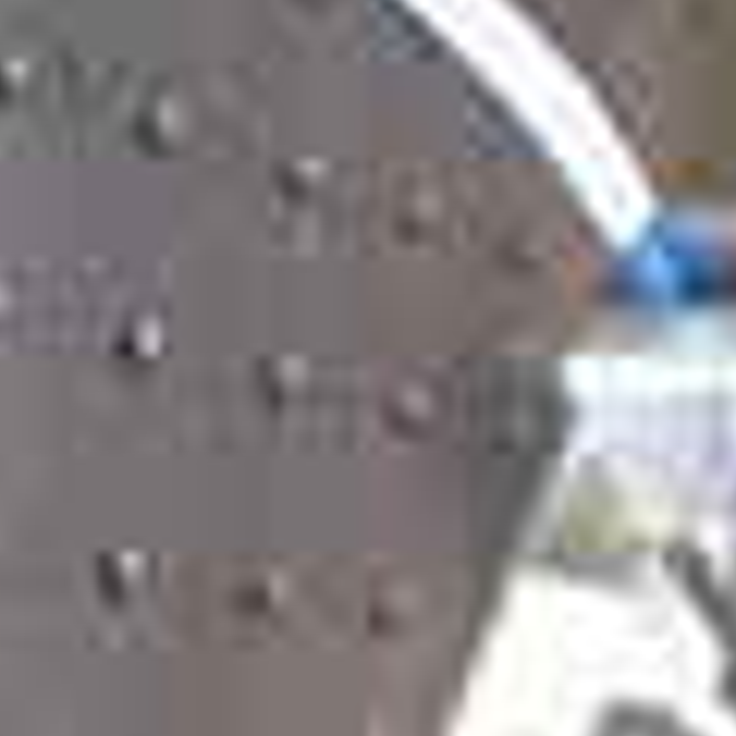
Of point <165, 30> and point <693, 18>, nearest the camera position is point <165, 30>.
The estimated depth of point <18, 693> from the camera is 17.2 cm.
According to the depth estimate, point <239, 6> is 19.6 cm from the camera.
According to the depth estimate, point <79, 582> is 17.9 cm from the camera.
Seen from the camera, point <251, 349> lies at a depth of 19.7 cm.
